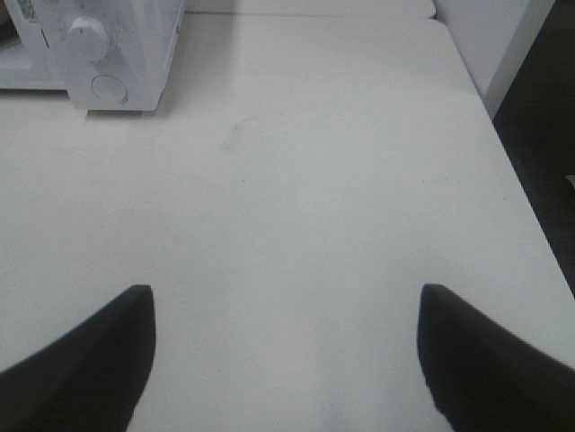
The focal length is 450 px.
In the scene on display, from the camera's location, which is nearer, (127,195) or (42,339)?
(42,339)

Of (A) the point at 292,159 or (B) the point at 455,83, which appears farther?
(B) the point at 455,83

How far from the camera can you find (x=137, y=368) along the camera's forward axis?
106 mm

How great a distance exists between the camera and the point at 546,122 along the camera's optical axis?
1.62m

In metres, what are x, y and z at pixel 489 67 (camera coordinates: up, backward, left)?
(0.163, -0.564, -0.251)

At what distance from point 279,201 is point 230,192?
0.05 m

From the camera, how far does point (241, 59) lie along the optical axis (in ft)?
2.01

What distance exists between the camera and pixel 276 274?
1.333ft

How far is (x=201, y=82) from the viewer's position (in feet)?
1.90

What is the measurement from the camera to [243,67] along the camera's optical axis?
1.971 feet

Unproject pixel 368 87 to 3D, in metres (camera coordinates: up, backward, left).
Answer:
(0.144, -0.585, -0.105)

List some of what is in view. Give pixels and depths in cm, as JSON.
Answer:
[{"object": "round white push button", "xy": [108, 87], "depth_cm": 48.6}]

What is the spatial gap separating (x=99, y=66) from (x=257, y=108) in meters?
0.18

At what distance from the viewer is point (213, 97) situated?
560 mm

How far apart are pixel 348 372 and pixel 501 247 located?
0.649 feet

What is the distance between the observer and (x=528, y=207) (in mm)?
469

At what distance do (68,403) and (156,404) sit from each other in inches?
11.63

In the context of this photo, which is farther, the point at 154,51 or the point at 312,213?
the point at 154,51
